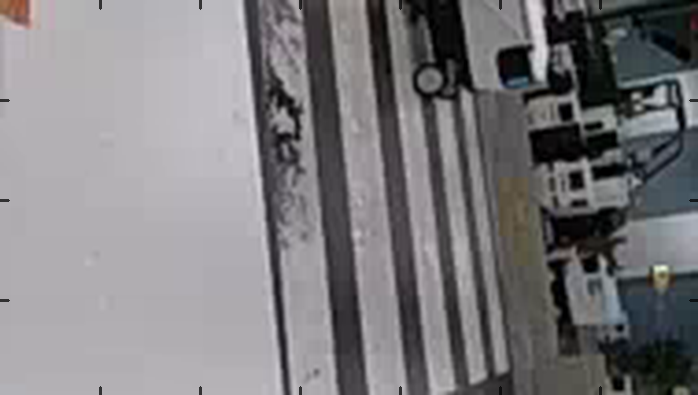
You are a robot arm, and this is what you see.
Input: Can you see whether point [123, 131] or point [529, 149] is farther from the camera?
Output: point [529, 149]
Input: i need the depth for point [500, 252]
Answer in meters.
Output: about 6.65m
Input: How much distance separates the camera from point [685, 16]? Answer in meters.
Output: about 6.32m
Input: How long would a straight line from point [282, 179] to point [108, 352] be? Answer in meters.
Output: about 2.25m
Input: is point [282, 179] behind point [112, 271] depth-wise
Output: yes
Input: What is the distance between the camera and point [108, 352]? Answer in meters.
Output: about 0.42m
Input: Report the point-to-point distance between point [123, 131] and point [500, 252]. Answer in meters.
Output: about 6.34m
